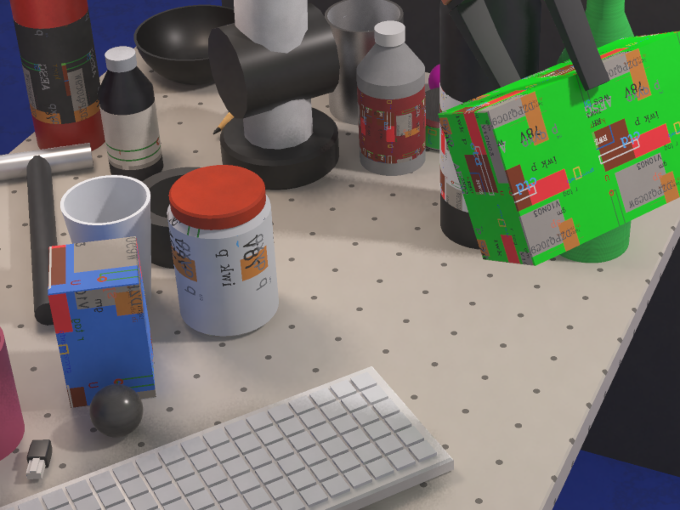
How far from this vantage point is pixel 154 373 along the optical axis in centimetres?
121.9

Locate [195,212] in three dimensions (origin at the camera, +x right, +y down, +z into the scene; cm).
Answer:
(-12.0, -3.6, 119.2)

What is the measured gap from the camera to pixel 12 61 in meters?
3.13

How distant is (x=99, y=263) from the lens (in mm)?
1157

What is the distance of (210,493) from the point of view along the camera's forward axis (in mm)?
1090

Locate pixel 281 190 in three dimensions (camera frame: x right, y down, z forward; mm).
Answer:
(-59, -65, 1450)

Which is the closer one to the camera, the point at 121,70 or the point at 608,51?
the point at 608,51

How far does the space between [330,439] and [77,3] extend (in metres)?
0.56

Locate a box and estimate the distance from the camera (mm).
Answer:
[569,151], 929 mm

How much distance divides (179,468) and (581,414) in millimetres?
326

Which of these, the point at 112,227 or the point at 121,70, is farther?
the point at 121,70

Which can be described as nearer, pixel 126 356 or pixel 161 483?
pixel 161 483

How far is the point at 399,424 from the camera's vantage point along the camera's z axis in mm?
1139

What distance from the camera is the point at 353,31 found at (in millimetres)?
1483

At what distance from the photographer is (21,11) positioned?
56.23 inches

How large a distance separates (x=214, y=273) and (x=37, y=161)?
0.34 m

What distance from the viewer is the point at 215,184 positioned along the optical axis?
4.022 feet

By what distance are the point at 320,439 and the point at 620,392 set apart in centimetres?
95.3

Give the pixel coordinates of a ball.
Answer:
(116, 410)
